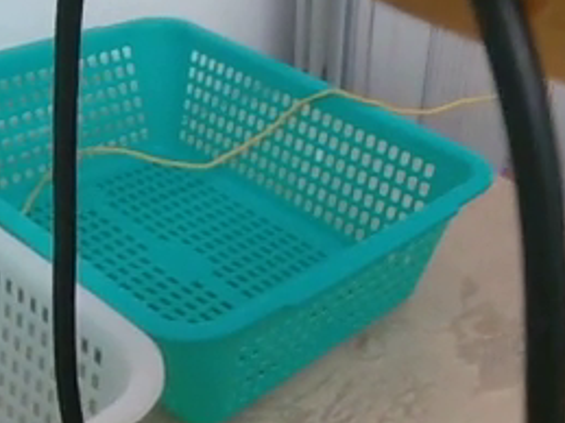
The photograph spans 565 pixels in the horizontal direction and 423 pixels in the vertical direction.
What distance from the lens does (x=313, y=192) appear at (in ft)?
2.131

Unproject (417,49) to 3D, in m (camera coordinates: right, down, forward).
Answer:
(0.136, -0.161, 0.848)

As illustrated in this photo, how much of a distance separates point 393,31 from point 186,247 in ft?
1.178

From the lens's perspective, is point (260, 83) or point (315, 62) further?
point (315, 62)

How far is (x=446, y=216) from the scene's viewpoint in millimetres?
490

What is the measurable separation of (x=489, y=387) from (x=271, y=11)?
0.561 metres

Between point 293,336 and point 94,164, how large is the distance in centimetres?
30.3

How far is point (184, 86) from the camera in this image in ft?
2.389

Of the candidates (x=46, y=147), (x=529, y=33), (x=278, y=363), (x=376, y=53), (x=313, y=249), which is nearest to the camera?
(x=529, y=33)

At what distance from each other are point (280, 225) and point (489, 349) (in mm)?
194

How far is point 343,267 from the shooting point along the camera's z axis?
44.1 centimetres

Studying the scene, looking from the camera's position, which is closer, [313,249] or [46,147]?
[313,249]

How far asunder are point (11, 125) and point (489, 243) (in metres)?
0.369

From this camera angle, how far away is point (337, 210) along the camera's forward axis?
2.085ft

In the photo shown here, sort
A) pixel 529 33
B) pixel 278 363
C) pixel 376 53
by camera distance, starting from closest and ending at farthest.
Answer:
pixel 529 33
pixel 278 363
pixel 376 53

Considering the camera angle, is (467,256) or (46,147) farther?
(46,147)

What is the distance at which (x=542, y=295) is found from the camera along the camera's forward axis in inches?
2.60

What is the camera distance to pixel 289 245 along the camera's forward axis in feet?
2.084

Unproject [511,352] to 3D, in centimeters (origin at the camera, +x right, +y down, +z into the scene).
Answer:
(15.1, 9.2, 54.3)

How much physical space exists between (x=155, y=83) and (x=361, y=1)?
0.850 feet

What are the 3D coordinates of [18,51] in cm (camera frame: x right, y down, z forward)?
(-19.1, -11.6, 65.9)

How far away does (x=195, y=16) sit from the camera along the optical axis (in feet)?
2.859

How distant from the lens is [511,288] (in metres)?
0.602
